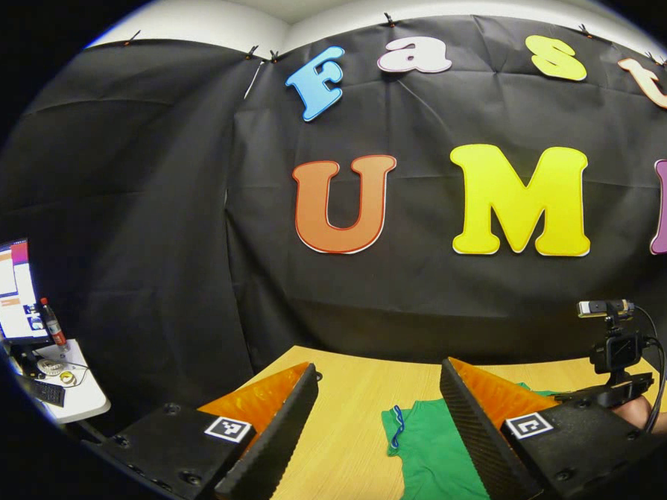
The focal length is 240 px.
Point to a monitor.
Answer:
(10, 292)

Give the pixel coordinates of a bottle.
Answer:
(51, 323)

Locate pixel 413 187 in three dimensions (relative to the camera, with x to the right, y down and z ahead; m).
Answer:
(0.168, -0.155, 0.477)

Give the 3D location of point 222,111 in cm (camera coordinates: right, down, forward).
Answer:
(-42.1, -53.0, 63.2)

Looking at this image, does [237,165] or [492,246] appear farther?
[237,165]

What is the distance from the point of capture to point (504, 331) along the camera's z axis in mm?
427

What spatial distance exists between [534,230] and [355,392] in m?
0.552

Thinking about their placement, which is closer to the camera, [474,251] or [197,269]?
[474,251]

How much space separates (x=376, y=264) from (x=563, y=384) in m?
0.571

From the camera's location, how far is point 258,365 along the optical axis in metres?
0.786

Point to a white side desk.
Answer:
(80, 399)

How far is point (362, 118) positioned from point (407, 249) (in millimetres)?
379

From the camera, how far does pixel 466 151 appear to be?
0.407m

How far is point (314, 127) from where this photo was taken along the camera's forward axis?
1.819 feet

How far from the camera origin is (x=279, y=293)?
684 mm

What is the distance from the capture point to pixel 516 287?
406 millimetres

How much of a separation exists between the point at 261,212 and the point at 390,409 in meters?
0.638

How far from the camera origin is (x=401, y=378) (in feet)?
1.501

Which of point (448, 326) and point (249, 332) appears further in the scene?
point (249, 332)

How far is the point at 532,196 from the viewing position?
1.166 ft
